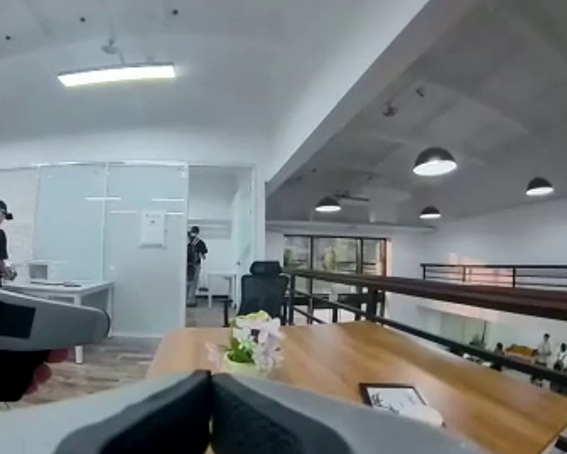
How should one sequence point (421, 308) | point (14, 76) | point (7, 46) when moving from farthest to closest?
1. point (421, 308)
2. point (14, 76)
3. point (7, 46)

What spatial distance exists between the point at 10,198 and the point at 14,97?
1.57m

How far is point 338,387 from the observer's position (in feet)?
2.00

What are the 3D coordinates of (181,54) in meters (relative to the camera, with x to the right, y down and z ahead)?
(-1.092, -2.106, 2.604)

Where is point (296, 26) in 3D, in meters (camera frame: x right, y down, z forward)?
(0.246, -2.090, 2.398)

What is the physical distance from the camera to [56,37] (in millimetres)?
1803

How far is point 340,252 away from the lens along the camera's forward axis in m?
6.12

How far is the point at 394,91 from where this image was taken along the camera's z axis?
319.9cm

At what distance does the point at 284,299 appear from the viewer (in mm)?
2551

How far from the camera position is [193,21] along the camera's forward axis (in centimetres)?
224.2

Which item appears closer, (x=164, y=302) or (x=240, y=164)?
(x=164, y=302)

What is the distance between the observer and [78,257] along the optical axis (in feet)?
8.42

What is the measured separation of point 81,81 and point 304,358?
298.2 centimetres

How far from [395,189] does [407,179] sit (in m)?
0.37

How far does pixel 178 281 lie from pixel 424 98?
13.537 ft

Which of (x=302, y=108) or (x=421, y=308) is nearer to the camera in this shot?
(x=302, y=108)

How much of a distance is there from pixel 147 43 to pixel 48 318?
3.40 meters

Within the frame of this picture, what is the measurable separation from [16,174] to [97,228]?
165.9cm

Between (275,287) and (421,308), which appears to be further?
(421,308)

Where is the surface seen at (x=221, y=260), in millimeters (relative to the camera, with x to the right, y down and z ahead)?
(-1151, 641, 4727)

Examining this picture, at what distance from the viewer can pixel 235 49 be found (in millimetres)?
2696

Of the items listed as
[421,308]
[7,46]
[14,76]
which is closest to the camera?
[7,46]

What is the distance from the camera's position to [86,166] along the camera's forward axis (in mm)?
2743
